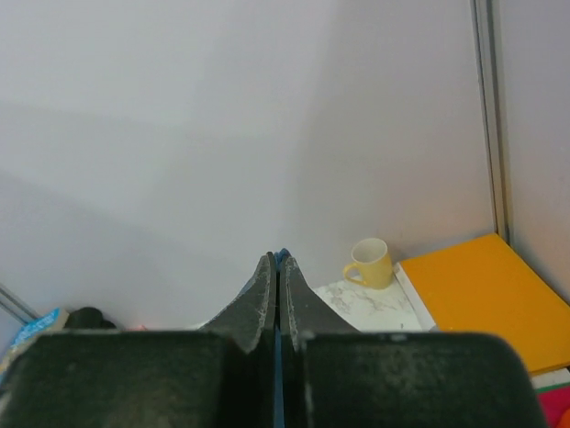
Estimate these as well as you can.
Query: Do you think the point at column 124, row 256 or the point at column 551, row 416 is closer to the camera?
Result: the point at column 551, row 416
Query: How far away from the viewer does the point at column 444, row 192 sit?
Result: roughly 769 mm
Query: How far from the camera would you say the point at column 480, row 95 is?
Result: roughly 656 mm
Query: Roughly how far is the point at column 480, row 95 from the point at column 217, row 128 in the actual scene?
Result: roughly 491 mm
